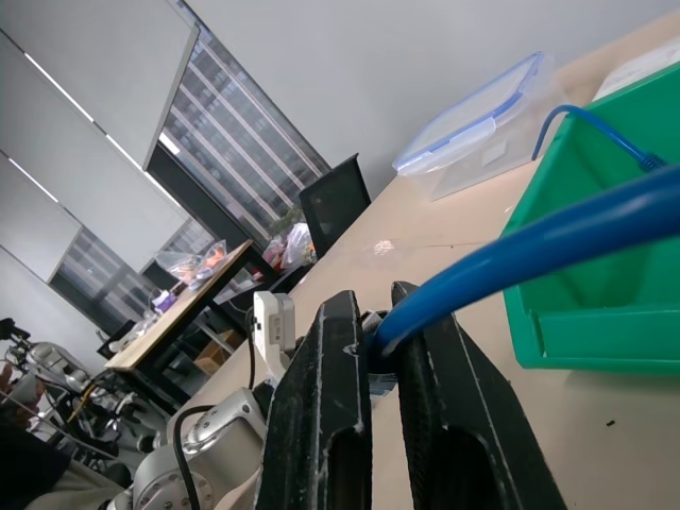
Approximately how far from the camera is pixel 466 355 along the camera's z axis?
0.067 m

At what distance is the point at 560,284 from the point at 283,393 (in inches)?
7.58

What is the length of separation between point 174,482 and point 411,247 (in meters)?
0.333

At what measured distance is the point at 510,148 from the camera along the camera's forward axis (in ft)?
1.460

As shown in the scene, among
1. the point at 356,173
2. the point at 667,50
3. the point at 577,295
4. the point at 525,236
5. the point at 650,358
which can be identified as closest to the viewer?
the point at 525,236

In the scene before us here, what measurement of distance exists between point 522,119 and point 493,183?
0.071 m

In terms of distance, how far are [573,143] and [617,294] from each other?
0.096 meters

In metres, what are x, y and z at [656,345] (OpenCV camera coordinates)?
(0.119, 0.034, 0.152)

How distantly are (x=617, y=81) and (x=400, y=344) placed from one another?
0.422 m

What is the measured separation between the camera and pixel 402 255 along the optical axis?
19.37 inches

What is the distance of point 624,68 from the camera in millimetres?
395

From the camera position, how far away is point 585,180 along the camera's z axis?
0.254 m

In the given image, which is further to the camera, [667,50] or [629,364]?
[667,50]

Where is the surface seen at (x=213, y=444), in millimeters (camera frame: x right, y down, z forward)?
(-87, 138, 301)

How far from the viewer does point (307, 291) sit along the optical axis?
0.663m

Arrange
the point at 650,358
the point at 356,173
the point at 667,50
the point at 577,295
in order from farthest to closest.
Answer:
the point at 356,173, the point at 667,50, the point at 577,295, the point at 650,358

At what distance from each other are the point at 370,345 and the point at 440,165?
1.508 ft

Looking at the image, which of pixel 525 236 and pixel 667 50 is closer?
pixel 525 236

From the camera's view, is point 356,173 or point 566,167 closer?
point 566,167

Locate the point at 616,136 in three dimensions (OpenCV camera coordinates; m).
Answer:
(0.170, -0.071, 0.248)

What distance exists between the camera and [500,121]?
0.427m

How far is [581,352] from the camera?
0.175m

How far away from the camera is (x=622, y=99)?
25.0 centimetres
